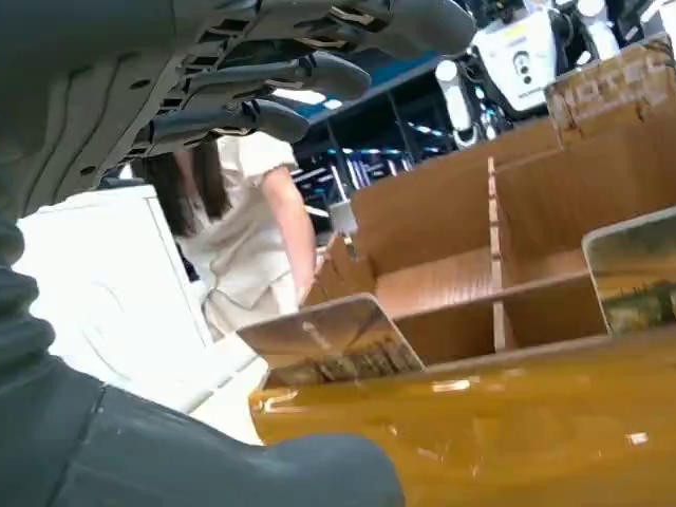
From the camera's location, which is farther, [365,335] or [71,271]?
[71,271]

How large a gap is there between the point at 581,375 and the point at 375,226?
0.601 feet

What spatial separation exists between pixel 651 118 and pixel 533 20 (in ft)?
5.780

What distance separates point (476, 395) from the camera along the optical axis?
13.5cm

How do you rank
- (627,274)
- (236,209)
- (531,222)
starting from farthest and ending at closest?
(236,209) → (531,222) → (627,274)

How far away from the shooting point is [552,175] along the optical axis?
8.72 inches

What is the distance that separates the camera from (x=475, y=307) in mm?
158

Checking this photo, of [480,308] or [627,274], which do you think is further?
[480,308]

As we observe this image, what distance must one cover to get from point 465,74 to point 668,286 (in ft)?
6.076

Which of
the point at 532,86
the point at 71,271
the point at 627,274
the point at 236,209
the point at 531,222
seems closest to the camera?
the point at 627,274

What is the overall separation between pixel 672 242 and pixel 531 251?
139 millimetres

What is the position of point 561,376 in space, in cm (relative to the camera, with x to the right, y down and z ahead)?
(6.3, 3.5, 12.3)

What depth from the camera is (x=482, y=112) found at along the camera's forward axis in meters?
1.794

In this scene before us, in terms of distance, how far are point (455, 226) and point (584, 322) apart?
13.1 cm

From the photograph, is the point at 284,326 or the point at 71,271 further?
the point at 71,271

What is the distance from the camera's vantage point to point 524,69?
1.649m

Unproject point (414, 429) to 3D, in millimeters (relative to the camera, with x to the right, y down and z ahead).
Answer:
(25, 57, 146)

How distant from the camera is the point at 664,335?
0.365 ft

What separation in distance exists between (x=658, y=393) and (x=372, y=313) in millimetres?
79

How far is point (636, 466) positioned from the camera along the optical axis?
4.72 inches

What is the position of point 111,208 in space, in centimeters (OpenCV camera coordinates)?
(-26.3, -5.2, 53.7)

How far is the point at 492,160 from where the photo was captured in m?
0.248

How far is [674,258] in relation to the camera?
0.329 ft
